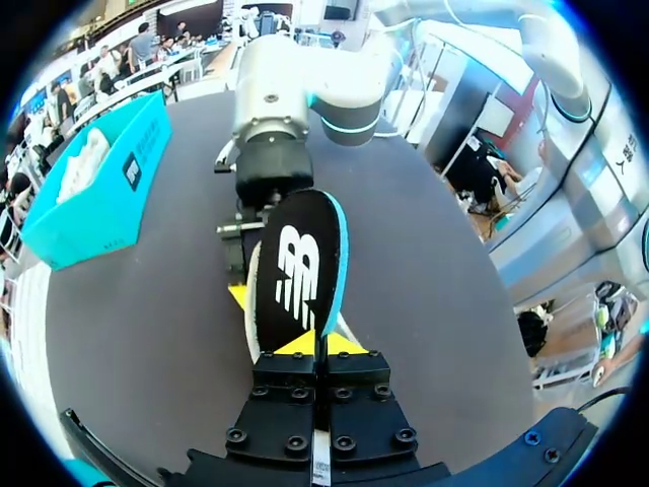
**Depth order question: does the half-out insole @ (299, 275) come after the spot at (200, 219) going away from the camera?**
no

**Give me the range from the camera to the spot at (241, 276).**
around 20.9 cm

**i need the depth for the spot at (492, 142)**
around 139.1 cm

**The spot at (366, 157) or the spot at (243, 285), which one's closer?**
the spot at (243, 285)

